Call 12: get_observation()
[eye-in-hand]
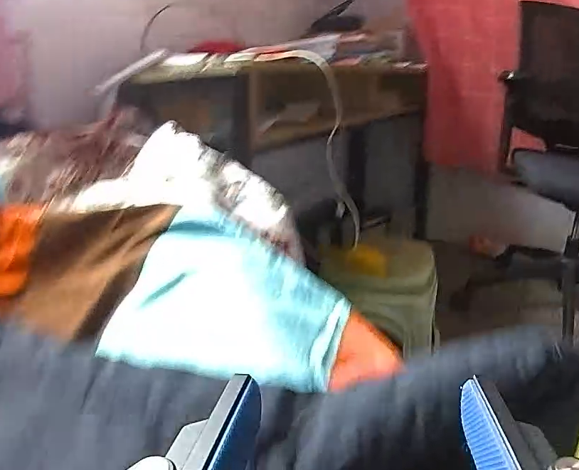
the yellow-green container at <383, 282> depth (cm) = 79.8
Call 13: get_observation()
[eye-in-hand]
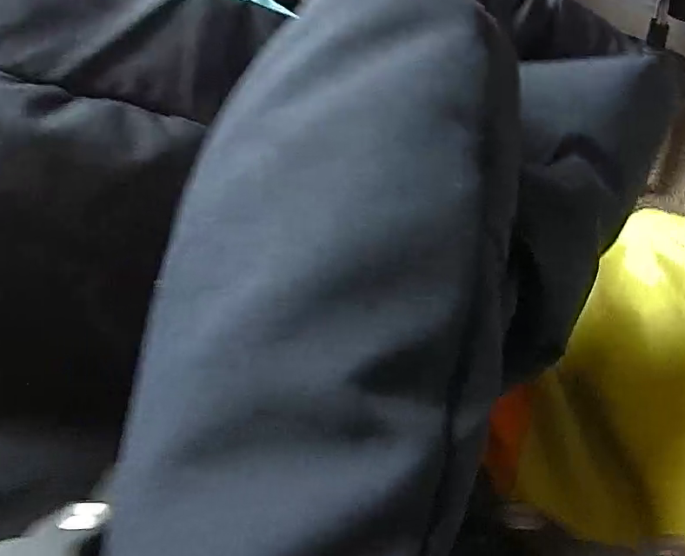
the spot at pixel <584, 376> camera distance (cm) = 19.2
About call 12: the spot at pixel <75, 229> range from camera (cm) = 43.2
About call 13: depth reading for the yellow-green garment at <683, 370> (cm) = 17.4
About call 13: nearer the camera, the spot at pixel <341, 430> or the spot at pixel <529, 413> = spot at pixel <341, 430>
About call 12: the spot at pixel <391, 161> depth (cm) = 168.1
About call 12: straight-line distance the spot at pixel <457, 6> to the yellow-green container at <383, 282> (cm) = 109.1
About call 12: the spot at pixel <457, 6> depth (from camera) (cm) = 128.9
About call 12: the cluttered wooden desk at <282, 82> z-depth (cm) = 76.8
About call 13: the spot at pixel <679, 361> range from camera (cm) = 17.6
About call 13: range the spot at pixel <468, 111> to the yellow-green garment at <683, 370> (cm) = 16.0
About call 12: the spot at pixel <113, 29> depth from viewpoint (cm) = 83.6
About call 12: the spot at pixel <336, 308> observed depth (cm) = 41.7
